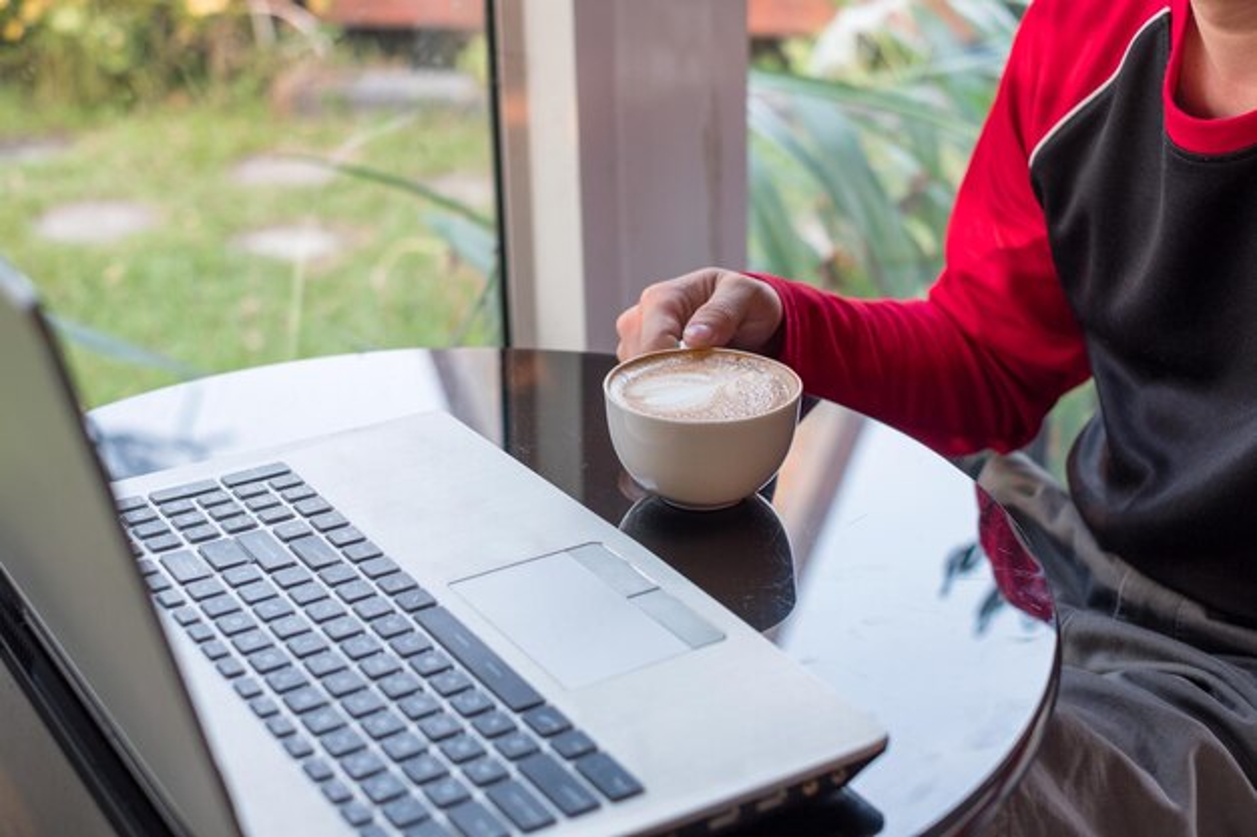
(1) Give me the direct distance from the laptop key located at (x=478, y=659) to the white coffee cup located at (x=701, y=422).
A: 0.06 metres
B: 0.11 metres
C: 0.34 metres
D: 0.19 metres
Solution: D
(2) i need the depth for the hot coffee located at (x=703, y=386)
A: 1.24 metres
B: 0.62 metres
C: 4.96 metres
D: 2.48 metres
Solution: A
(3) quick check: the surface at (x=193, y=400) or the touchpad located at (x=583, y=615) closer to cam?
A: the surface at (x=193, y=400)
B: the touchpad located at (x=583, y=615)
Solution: B
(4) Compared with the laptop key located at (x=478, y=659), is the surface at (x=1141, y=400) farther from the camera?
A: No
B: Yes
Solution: B
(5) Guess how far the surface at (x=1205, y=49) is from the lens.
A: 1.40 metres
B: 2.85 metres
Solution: A
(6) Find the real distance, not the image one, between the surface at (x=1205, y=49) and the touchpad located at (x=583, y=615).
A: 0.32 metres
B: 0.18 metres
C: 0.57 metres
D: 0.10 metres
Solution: C
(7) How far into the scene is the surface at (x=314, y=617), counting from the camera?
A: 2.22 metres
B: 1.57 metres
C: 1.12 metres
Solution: C
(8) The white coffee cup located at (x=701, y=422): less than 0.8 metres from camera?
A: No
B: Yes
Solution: A
